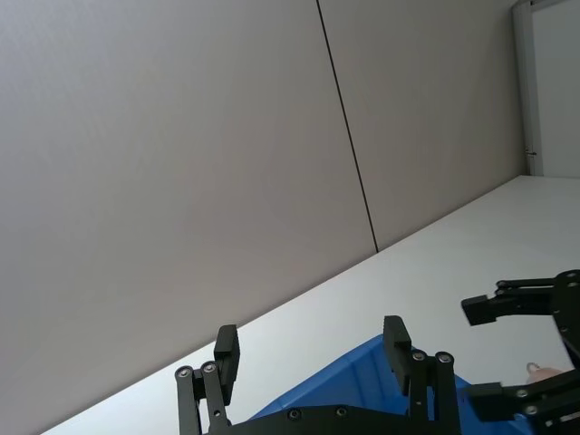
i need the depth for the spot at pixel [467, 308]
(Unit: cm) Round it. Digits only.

25

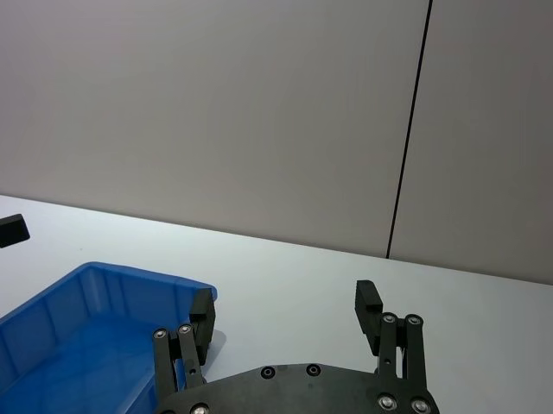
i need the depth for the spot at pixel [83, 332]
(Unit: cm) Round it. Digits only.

40

